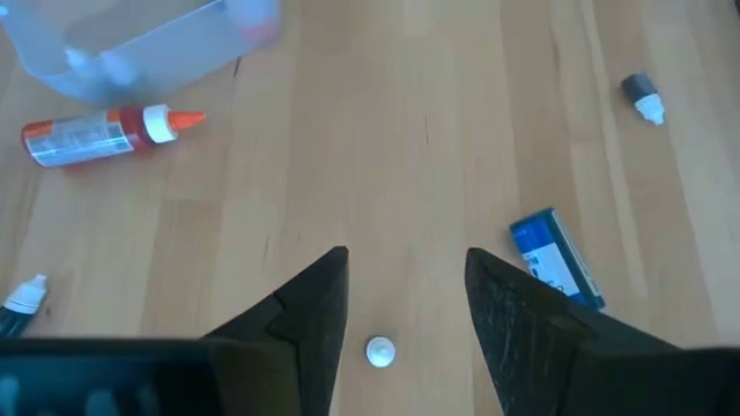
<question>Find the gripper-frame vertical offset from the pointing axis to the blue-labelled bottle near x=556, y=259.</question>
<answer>Down 67mm.</answer>
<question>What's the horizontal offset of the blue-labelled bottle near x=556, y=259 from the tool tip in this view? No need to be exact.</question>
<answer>Right 118mm.</answer>
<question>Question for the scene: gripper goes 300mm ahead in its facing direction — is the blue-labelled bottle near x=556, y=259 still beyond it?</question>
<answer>Nope.</answer>
